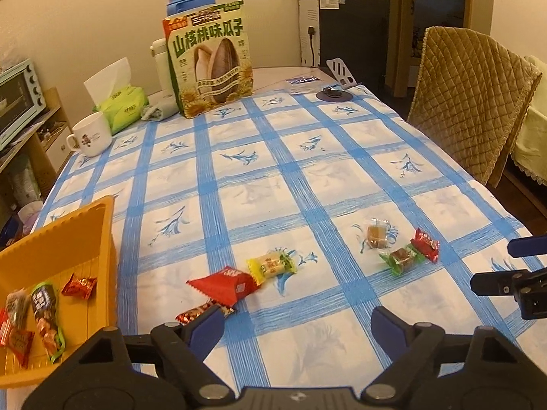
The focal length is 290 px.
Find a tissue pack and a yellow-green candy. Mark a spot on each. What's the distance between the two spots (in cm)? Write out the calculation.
Tissue pack: at (122, 102), depth ≈ 55.6 cm
Yellow-green candy: at (272, 265), depth ≈ 27.8 cm
Difference in the image plane ≈ 55.7 cm
Depth difference = 55.6 - 27.8 = 27.8 cm
Total distance = √(difference in the image plane² + depth difference²) = √(55.7² + 27.8²) = 62.3 cm
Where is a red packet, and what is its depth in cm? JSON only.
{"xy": [223, 289], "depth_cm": 22.8}
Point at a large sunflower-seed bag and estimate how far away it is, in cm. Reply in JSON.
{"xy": [210, 64], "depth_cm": 51.2}
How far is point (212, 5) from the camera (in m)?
0.417
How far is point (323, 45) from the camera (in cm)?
86.8
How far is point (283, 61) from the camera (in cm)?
115.5
